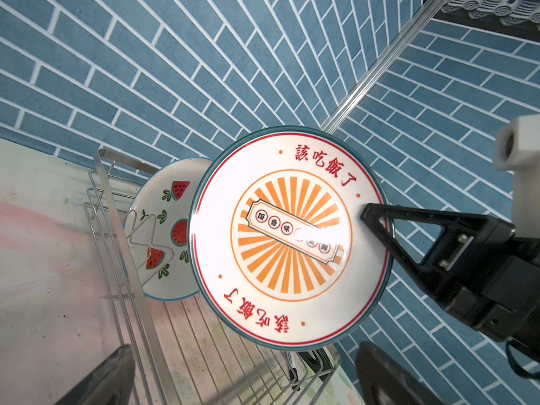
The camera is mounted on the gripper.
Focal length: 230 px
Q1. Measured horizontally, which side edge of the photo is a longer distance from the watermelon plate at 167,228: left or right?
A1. Right.

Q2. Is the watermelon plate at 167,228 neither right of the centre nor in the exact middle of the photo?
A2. Yes.

